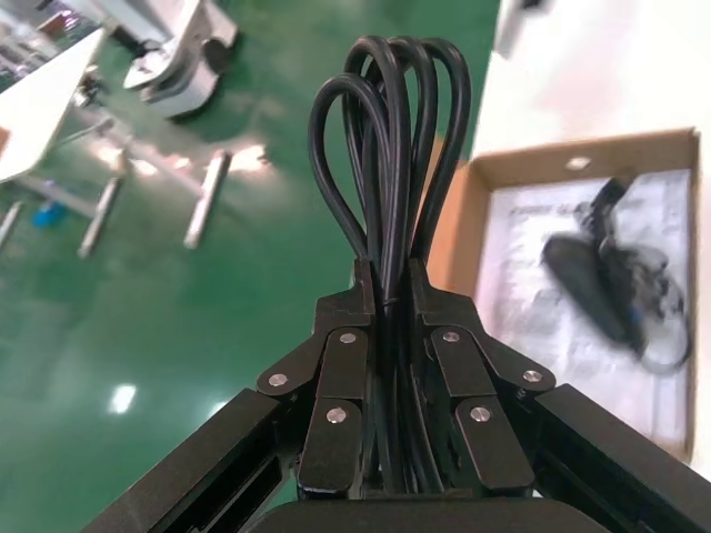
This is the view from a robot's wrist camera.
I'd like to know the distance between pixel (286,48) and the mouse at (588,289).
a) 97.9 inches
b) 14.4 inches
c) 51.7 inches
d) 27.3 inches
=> a) 97.9 inches
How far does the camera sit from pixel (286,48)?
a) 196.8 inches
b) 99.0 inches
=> b) 99.0 inches
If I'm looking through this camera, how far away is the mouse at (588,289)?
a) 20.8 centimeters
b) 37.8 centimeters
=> b) 37.8 centimeters
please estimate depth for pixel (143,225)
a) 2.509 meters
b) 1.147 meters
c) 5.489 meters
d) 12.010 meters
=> a) 2.509 meters
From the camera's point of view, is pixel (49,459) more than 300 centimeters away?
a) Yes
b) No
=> b) No
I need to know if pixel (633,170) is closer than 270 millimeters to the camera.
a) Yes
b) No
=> b) No
